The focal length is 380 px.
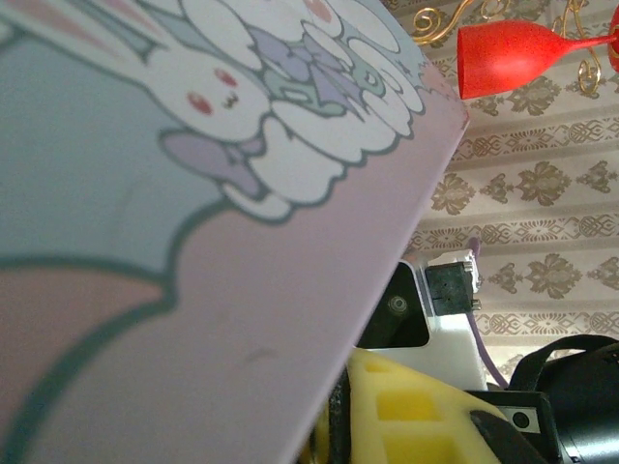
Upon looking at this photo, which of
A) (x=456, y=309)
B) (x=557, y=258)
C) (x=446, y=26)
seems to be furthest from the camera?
(x=557, y=258)

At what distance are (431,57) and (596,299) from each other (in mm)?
455

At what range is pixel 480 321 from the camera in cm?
59.1

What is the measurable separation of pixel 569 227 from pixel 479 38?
31.9 cm

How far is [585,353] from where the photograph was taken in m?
0.206

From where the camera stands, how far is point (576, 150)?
0.556 m

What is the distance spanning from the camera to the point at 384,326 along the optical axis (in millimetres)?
176

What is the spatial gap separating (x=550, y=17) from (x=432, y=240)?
1.261ft

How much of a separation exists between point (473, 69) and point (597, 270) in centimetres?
35.5

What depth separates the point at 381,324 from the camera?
6.96 inches

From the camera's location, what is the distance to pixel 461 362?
0.565ft

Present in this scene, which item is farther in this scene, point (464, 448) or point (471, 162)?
point (471, 162)

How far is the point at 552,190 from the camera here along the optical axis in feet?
1.853

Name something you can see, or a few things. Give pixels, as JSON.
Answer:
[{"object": "red glass", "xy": [522, 53]}]

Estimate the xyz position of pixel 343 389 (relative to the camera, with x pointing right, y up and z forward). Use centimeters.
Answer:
(0.6, -3.0, 7.3)

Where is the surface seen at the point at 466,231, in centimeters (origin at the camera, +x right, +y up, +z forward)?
(24.7, 0.2, 60.4)

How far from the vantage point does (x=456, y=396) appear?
0.223 ft

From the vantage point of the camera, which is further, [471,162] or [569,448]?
[471,162]
